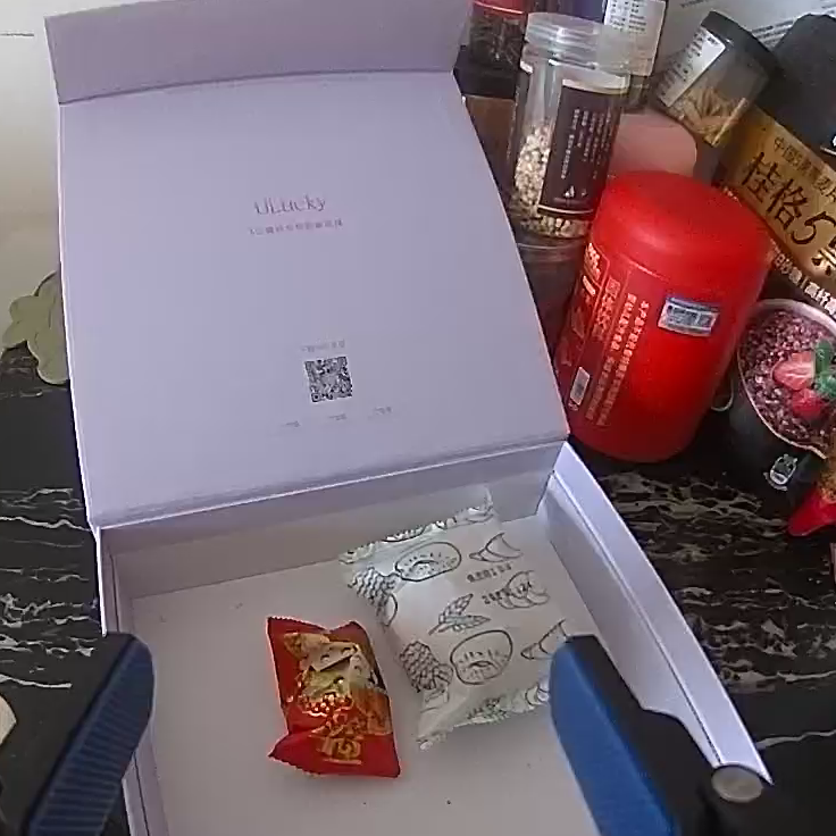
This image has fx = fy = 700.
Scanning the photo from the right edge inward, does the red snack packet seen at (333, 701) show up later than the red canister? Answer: yes
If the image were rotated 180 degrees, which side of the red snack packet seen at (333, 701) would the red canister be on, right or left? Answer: left
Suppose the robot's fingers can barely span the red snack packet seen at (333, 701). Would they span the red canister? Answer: no
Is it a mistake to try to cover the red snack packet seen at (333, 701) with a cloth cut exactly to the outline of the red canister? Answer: no
